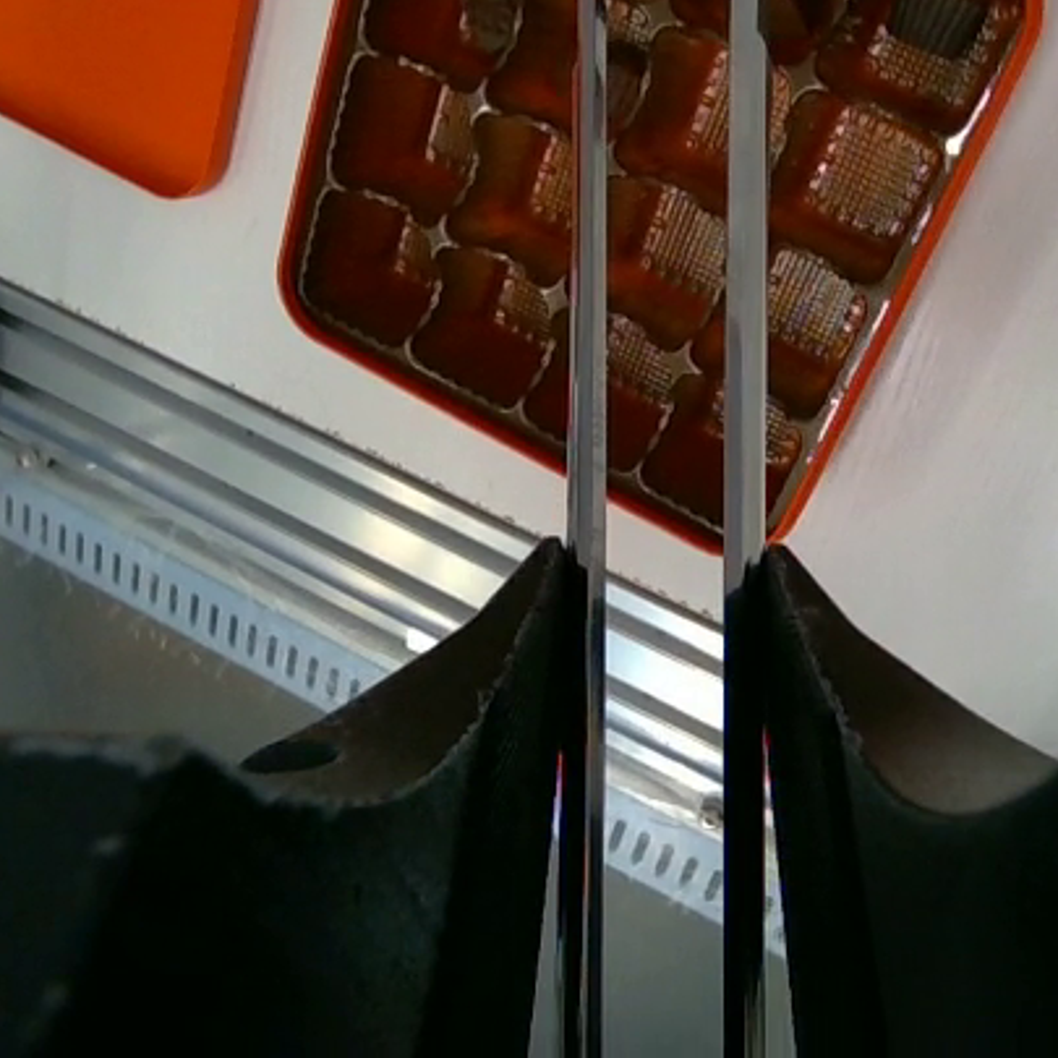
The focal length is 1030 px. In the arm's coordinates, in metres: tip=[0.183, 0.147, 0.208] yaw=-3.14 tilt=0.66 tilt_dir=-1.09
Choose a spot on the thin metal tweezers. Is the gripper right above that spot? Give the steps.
Thin metal tweezers: at (743, 416)
Spot straight below the gripper: (852, 353)
Offset right in the picture ≈ 0.008 m (measured parallel to the ground, though from here the point appears left of the landing spot)
Offset up in the picture ≈ 0.019 m (measured parallel to the ground, though from here the point appears below the landing spot)
Picture right, in the arm's axes = (cos(yaw), sin(yaw)) = (cos(-3.14), sin(-3.14)) = (-1.000, -0.002)
Picture up, in the arm's axes = (-sin(yaw), cos(yaw)) = (0.002, -1.000)
Move = offset right * picture right + offset up * picture up = 0.008 * (-1.000, -0.002) + 0.019 * (0.002, -1.000) = (-0.008, -0.019) m
Goal = tip + move = (0.183, 0.147) + (-0.008, -0.019) = (0.175, 0.128) m
Length of the move = sqrt((-0.008)^2 + (-0.019)^2) = 0.021 m
Lined up (within 0.02 m)? 0.021 >= 0.02, so no
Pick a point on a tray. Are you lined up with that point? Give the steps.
Tray: at (429, 228)
Spot straight below the gripper: (852, 353)
Offset right in the picture ≈ -0.132 m
Offset up in the picture ≈ 0.028 m
Picture right, in the arm's axes = (cos(yaw), sin(yaw)) = (cos(-3.14), sin(-3.14)) = (-1.000, -0.002)
Picture up, in the arm's axes = (-sin(yaw), cos(yaw)) = (0.002, -1.000)
Move = offset right * picture right + offset up * picture up = -0.132 * (-1.000, -0.002) + 0.028 * (0.002, -1.000) = (0.132, -0.028) m
Goal = tip + move = (0.183, 0.147) + (0.132, -0.028) = (0.315, 0.119) m
Length of the move = sqrt(0.132^2 + (-0.028)^2) = 0.135 m
Lined up (within 0.02 m)? 0.135 >= 0.02, so no
